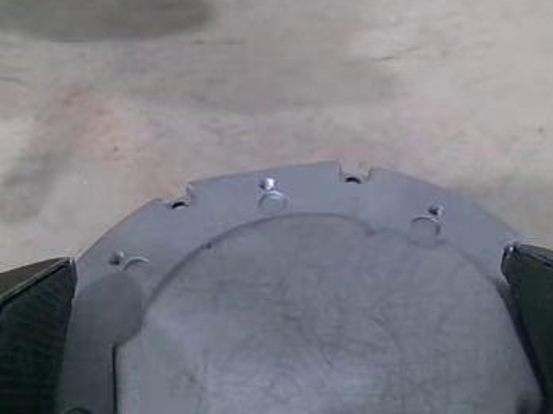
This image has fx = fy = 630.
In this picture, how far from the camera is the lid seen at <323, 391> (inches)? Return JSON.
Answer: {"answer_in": 3.4}
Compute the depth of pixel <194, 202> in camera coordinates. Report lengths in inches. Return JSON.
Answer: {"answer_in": 4.5}
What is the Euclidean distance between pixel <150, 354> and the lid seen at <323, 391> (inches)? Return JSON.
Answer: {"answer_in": 1.0}
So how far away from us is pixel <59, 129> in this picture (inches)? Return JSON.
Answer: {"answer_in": 7.4}
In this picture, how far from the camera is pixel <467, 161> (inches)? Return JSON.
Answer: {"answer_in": 6.5}
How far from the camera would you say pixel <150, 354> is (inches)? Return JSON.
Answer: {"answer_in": 3.6}
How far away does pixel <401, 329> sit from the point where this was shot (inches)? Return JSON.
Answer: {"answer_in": 3.7}
